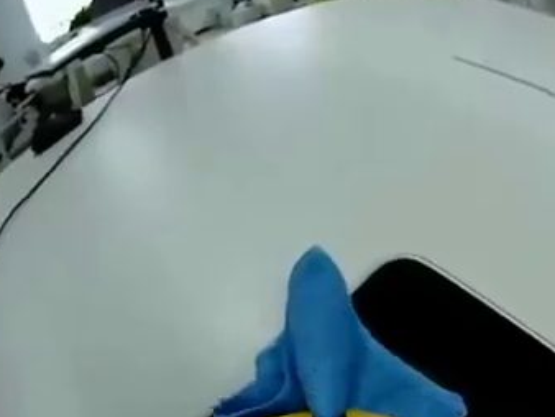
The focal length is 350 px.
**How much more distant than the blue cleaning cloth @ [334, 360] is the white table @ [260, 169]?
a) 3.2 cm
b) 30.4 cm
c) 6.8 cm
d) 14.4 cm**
d

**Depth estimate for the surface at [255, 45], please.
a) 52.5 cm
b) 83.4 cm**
a

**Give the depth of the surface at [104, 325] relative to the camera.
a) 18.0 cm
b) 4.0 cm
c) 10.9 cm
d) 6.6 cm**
a

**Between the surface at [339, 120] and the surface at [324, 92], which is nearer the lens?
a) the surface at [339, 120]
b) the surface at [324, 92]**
a

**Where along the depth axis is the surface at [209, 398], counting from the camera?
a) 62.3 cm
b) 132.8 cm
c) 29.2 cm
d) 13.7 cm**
d

